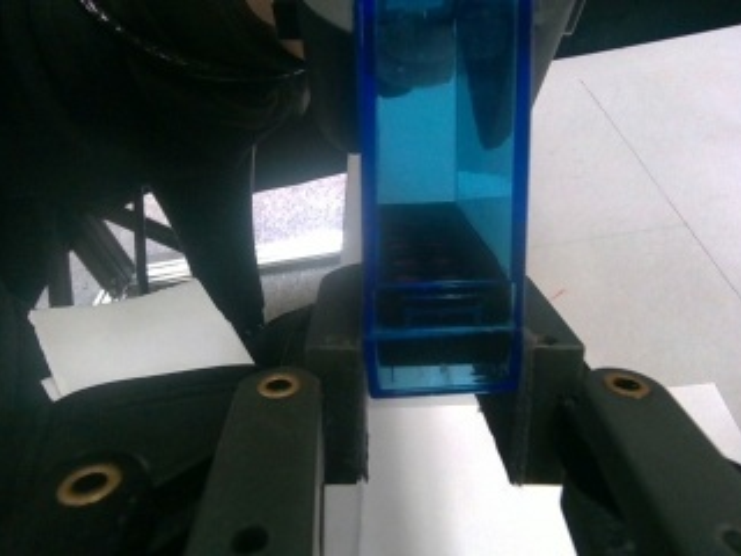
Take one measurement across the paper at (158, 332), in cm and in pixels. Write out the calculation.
Physical size ≈ 10.0 cm
Edge pixels: (44, 353), (226, 321)
Size in the image = √((226 − 44)² + (353 − 321)²) = 185 px
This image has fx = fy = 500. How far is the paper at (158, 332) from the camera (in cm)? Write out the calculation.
Depth = focal length × physical size / size in the image = 500 × 10.0 / 185 = 27.0 cm
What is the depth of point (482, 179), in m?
0.079
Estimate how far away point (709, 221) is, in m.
0.272
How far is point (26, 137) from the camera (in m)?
0.313
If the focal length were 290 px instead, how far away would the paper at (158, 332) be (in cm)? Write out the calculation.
Depth = focal length × physical size / size in the image = 290 × 10.0 / 185 = 15.7 cm
